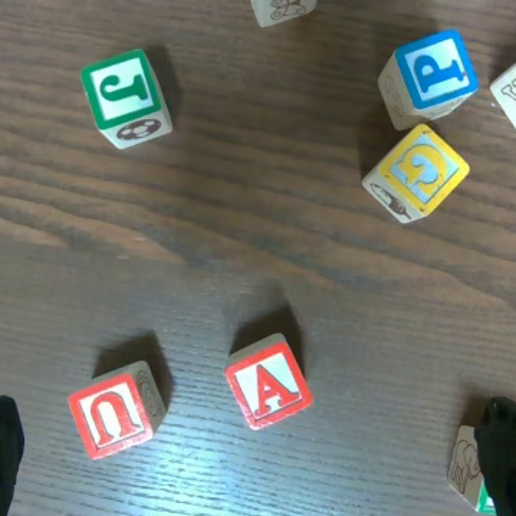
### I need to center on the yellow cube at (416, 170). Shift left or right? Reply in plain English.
Horizontally, the yellow cube at (416, 170) is offset from the gripper to the right.

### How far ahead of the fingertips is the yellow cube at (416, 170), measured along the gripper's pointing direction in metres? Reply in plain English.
In the gripper's forward direction, the gap from the tips to the yellow cube at (416, 170) measures 0.126 m.

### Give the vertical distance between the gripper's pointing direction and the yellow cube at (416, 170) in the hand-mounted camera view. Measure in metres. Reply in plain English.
For the arm to point straight at the yellow cube at (416, 170), its up/down shift in the gripper's own frame is 0.018 m up.

